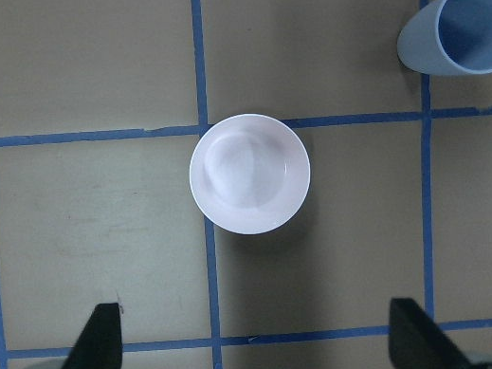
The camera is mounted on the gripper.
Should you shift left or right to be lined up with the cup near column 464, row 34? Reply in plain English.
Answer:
For the cup near column 464, row 34, it's right.
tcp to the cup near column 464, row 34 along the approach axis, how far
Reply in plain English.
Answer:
Around 291 millimeters to go.
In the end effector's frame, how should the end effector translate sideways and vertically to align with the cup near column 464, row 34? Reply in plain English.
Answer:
Shift 229 millimeters to the right and 142 millimeters up.
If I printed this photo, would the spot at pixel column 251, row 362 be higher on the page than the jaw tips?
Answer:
No.
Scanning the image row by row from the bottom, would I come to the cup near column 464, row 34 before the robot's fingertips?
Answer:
No.
